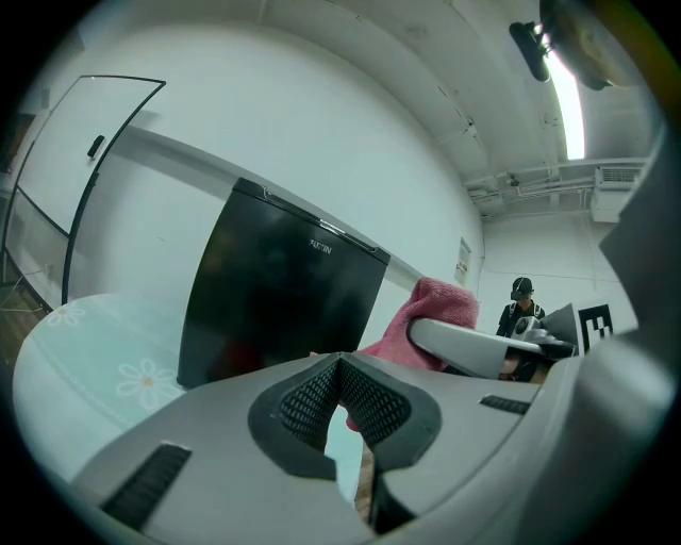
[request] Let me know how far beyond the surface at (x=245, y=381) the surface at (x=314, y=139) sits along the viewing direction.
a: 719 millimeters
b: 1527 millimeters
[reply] a
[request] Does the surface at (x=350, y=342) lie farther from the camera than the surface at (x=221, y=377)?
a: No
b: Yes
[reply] b
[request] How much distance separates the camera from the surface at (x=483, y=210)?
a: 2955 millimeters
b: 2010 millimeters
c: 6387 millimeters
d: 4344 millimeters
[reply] b
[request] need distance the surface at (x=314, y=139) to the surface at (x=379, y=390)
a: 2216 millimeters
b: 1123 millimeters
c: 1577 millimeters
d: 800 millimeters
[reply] b
